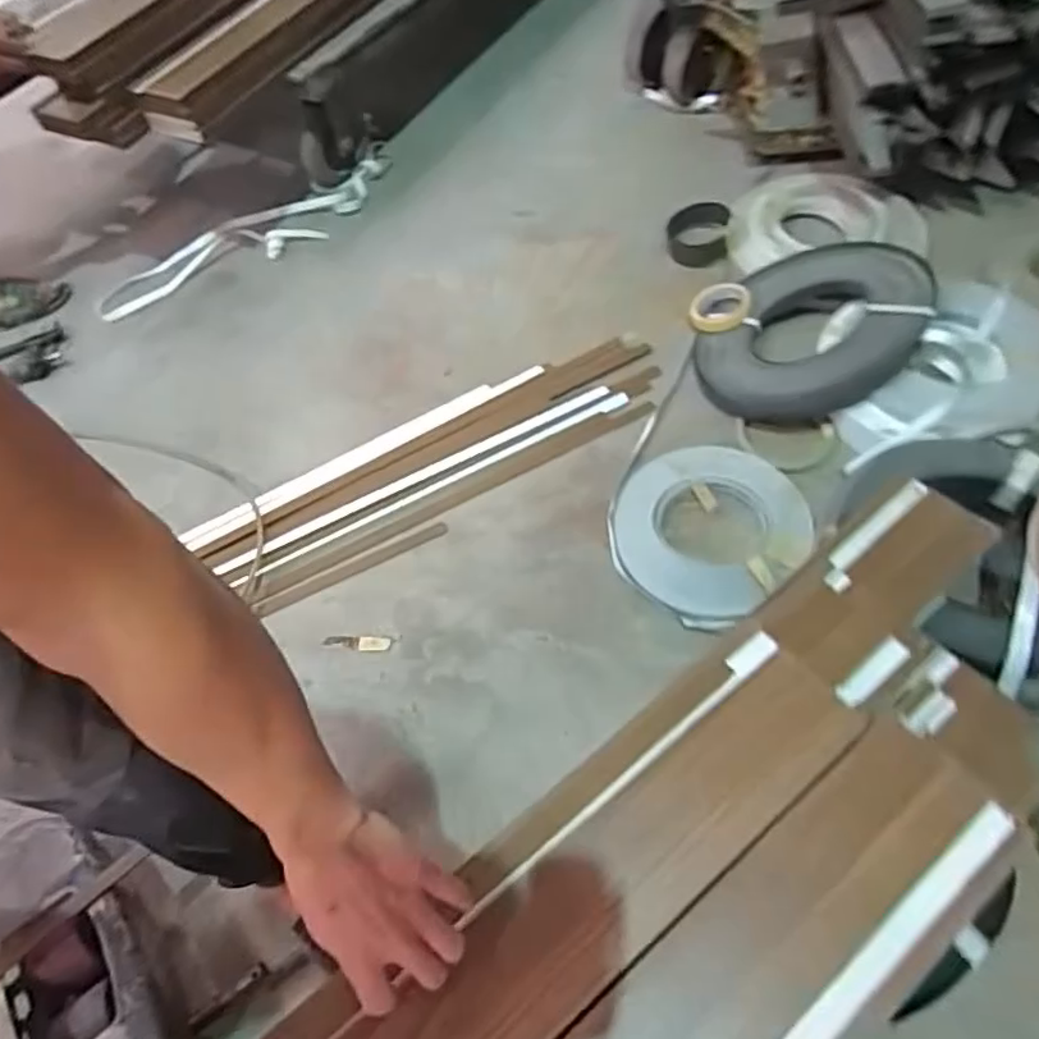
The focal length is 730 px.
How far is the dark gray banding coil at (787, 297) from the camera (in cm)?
119.0
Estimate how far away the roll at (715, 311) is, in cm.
126.8
